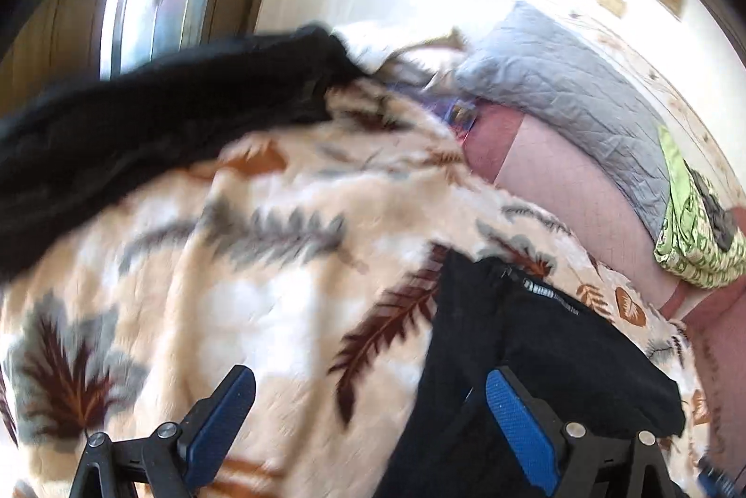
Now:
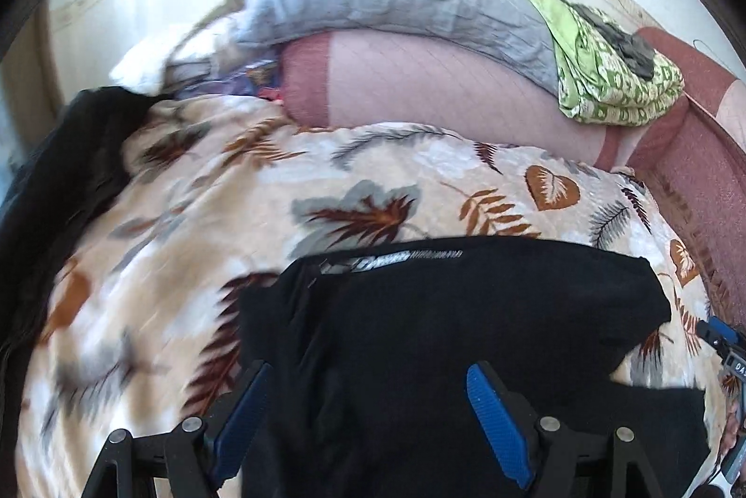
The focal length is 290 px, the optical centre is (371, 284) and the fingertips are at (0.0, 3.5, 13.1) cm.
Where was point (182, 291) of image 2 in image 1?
[399, 224]
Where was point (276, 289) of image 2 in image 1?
[480, 265]
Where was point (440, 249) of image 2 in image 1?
[568, 303]
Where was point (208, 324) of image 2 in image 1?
[414, 259]
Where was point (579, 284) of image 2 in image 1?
[635, 373]
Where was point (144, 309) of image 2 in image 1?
[367, 214]
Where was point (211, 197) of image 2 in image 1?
[423, 179]
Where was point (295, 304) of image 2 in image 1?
[492, 282]
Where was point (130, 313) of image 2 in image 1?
[351, 209]
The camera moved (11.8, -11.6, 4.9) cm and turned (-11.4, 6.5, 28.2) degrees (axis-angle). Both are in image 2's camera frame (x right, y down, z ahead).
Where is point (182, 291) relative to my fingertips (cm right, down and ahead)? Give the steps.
Match in image 1: (399, 224)
Lens distortion: too large to triangulate
Estimated depth ≈ 21.3 cm
Right of the camera ≈ -16.5 cm
Down from the camera ≈ 0.6 cm
Offset = (right, down, depth) - fingertips = (-16.5, 0.6, 21.3) - (0.0, 3.5, 13.1) = (-16.5, -2.9, 8.2) cm
Between the fingers? no
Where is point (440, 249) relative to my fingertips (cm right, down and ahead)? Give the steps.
Match in image 1: (568, 303)
Lens distortion: too large to triangulate
Estimated depth ≈ 27.3 cm
Right of the camera ≈ 6.7 cm
Down from the camera ≈ -3.4 cm
Offset = (right, down, depth) - fingertips = (6.7, -3.4, 27.3) - (0.0, 3.5, 13.1) = (6.7, -6.9, 14.2) cm
Between the fingers? no
